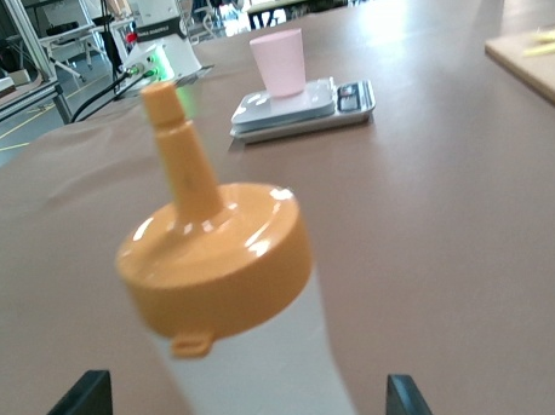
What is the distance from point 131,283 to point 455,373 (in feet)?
0.661

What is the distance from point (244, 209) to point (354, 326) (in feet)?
0.650

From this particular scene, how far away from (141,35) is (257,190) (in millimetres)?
1139

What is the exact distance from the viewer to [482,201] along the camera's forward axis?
15.40 inches

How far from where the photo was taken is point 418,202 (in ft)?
1.365

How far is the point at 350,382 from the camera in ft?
0.862

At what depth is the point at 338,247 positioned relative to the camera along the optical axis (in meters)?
0.384

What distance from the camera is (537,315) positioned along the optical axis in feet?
0.892

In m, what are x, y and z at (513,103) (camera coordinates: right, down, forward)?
(0.287, -0.127, 0.566)

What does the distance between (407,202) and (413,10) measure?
3.594ft

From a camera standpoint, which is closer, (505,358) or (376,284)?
(505,358)

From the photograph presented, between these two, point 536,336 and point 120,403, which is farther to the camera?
point 120,403

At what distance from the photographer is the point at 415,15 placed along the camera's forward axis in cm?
126.0

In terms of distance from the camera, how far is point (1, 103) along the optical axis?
1.725 meters

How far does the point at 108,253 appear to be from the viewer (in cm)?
47.2

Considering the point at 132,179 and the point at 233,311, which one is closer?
the point at 233,311

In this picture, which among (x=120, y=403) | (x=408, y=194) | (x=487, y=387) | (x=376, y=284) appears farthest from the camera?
(x=408, y=194)

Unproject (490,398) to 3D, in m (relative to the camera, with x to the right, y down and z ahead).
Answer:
(0.107, 0.097, 0.233)

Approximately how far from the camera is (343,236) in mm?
397

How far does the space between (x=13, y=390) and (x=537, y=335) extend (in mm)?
342

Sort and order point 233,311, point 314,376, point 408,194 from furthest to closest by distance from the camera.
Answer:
point 408,194 > point 314,376 > point 233,311

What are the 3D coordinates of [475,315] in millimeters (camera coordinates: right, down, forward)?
(121, 66, 284)

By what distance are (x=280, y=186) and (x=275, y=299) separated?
1.311ft
